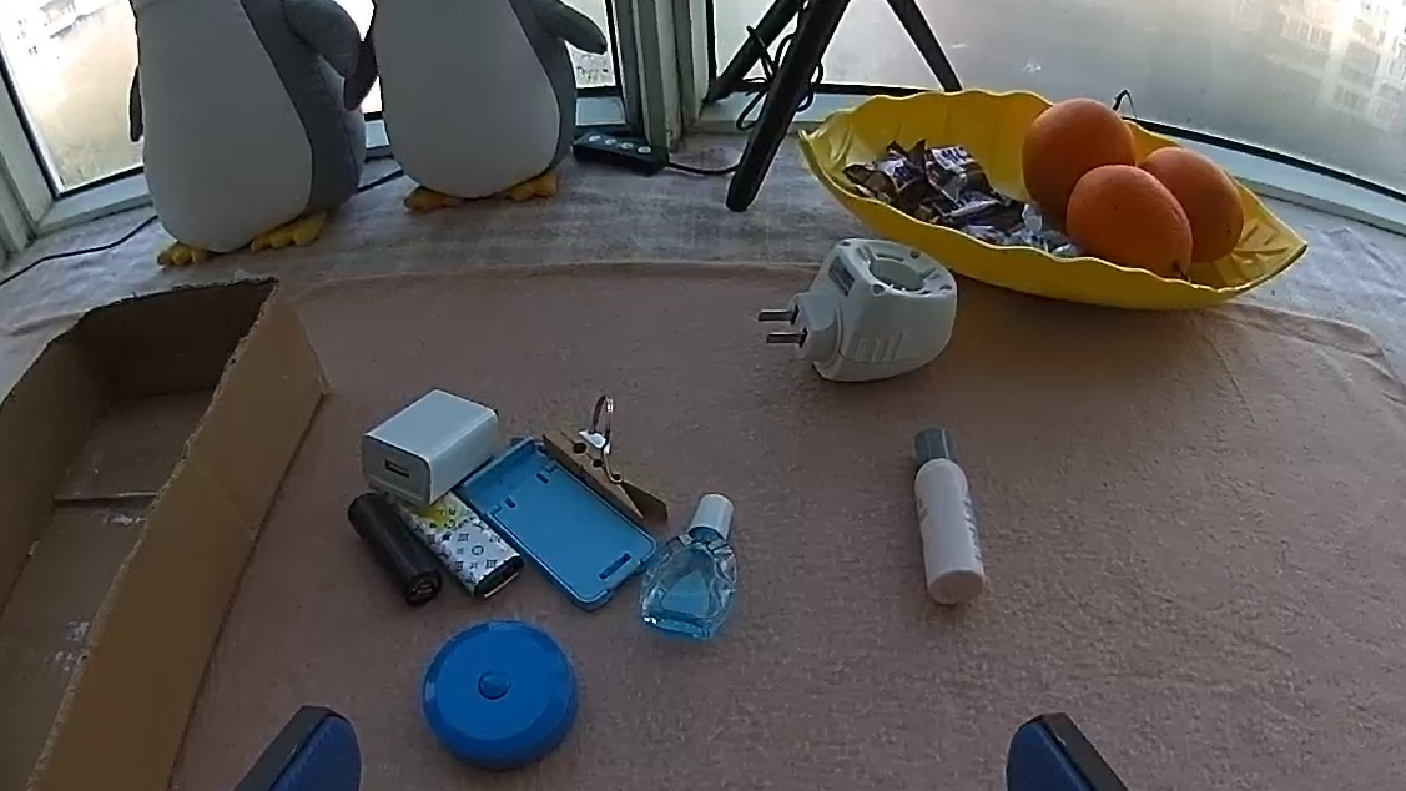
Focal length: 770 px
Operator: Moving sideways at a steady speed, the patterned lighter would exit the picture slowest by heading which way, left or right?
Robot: right
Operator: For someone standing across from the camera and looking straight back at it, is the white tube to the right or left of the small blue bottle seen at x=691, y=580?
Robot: left
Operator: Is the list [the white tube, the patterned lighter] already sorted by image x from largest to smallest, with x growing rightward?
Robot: yes
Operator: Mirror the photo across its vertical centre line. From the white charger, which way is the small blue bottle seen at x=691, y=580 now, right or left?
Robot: left
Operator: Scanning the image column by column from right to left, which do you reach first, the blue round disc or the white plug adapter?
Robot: the white plug adapter
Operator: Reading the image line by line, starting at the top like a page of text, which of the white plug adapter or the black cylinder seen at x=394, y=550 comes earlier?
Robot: the white plug adapter
